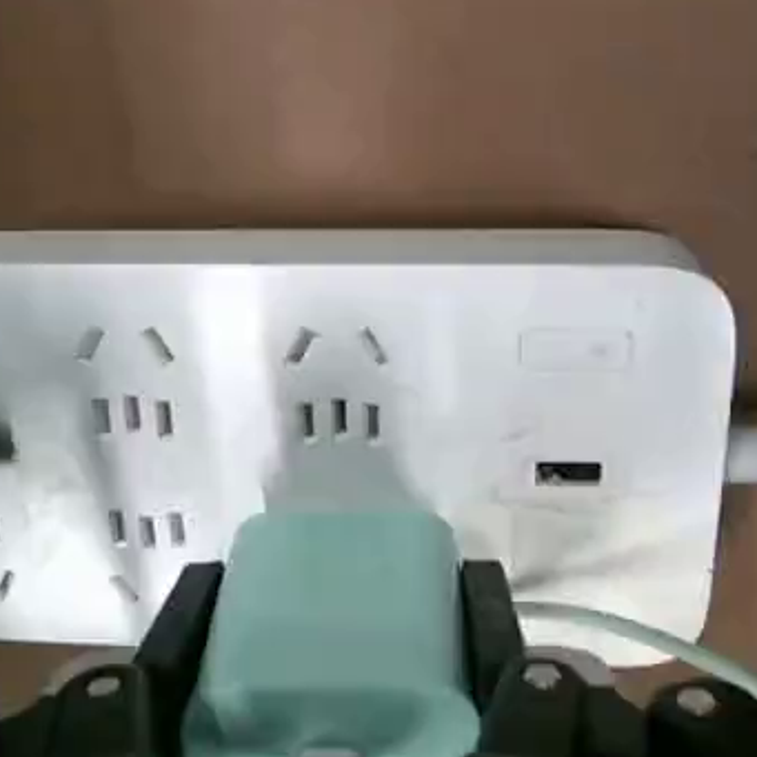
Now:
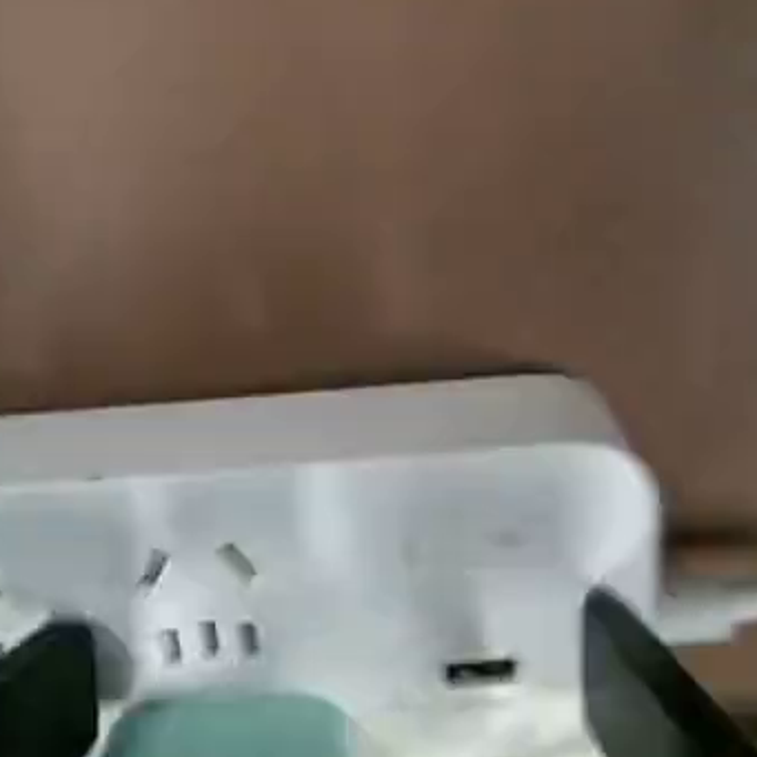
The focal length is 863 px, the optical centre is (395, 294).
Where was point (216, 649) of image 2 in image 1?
[344, 426]
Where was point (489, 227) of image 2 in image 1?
[606, 95]
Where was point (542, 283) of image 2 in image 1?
[648, 150]
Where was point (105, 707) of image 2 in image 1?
[249, 468]
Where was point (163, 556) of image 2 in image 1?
[310, 335]
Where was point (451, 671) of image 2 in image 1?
[541, 471]
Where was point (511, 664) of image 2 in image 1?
[595, 468]
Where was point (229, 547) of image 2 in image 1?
[366, 332]
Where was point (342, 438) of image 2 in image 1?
[467, 254]
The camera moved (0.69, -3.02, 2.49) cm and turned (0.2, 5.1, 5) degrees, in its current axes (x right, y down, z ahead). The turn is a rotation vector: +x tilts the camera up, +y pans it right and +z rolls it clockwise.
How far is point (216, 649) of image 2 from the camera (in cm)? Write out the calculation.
Match in image 1: (344, 426)
Lens distortion: small
Without the rotation = (344, 426) rotated by (-0.2, -5.1, -5) degrees = (278, 438)
Parallax in y = 438 - 649 = -211 px
Pixels from centre = 438 - 294 = 144 px
Depth = (focal length * move down - pixels from centre * move ahead) / parallax = (863 * (-3.02) - 144 * 2.49) / (-211) = (-2606.26 - 358.56) / (-211) = -2964.82 / (-211) = 14.1 cm
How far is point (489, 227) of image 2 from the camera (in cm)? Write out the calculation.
Match in image 1: (606, 95)
Lens distortion: small
Without the rotation = (606, 95) rotated by (-0.2, -5.1, -5) degrees = (509, 87)
Parallax in y = 87 - 227 = -140 px
Pixels from centre = 87 - 294 = -207 px
Depth = (focal length * move down - pixels from centre * move ahead) / parallax = (863 * (-3.02) - (-207) * 2.49) / (-140) = (-2606.26 - (-515.43)) / (-140) = -2090.83 / (-140) = 14.9 cm
